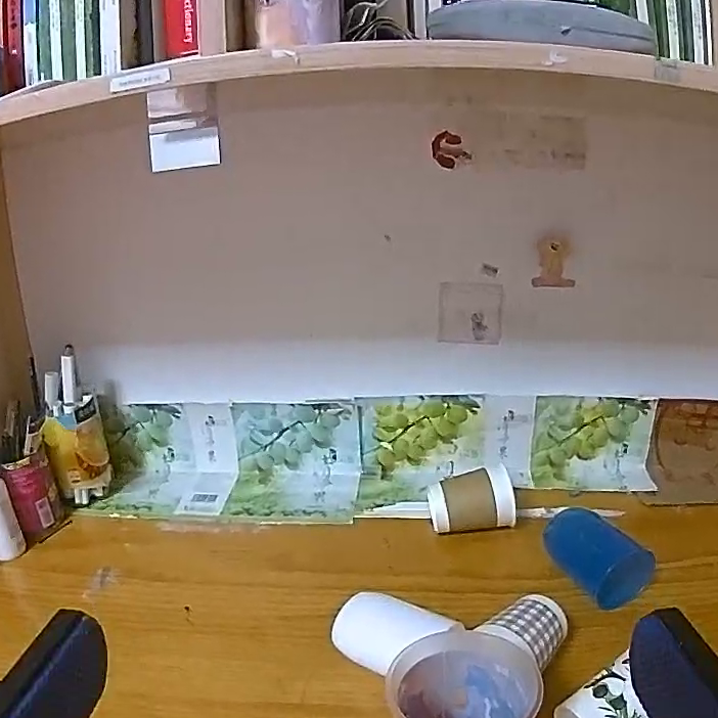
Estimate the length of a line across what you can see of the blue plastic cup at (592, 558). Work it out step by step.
Physical span: about 6.2 cm
Opposite edges: (572, 579), (621, 530)
Apparent span = sqrt((621 - 572)^2 + (579 - 530)^2) = 69 px
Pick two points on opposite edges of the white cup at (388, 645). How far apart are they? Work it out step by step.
Physical span: about 5.9 cm
Opposite edges: (378, 673), (405, 601)
Apparent span = sqrt((405 - 378)^2 + (673 - 601)^2) = 77 px
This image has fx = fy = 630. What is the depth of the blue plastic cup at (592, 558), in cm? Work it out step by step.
Depth = focal length * physical span / apparent span = 630 * 6.2 / 69 = 56.6 cm
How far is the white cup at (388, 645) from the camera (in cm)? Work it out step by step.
Depth = focal length * physical span / apparent span = 630 * 5.9 / 77 = 48.3 cm
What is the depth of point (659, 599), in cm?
52.9
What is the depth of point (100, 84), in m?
0.325
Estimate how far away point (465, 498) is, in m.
0.620
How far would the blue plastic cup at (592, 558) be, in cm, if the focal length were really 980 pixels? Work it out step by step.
Depth = focal length * physical span / apparent span = 980 * 6.2 / 69 = 88.1 cm
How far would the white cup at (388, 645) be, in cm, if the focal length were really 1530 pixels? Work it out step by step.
Depth = focal length * physical span / apparent span = 1530 * 5.9 / 77 = 117.2 cm
